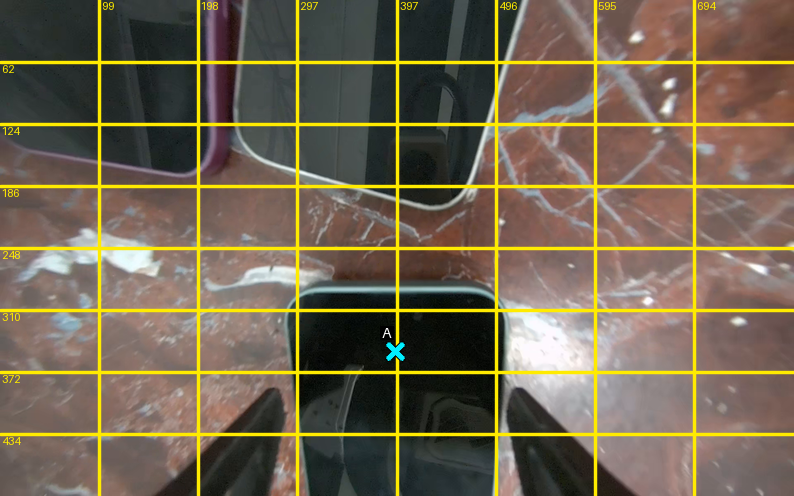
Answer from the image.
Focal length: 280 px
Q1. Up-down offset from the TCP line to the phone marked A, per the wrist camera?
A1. Shift 1.7 cm up to line up.

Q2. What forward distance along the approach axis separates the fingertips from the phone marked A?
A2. 0.7 cm forward.

